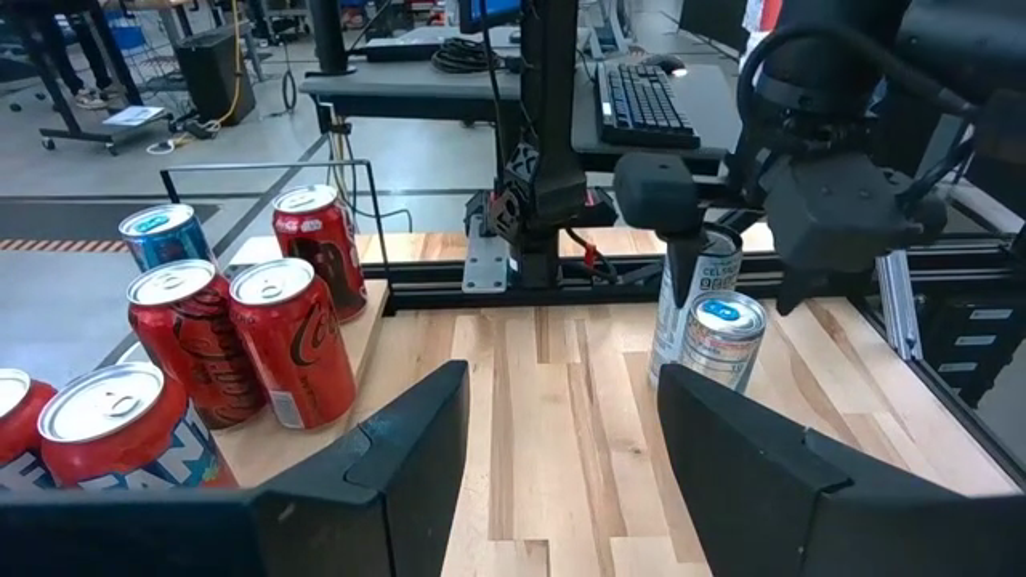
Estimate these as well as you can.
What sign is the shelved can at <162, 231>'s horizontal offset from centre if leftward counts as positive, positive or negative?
positive

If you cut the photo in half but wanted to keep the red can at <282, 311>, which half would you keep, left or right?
left

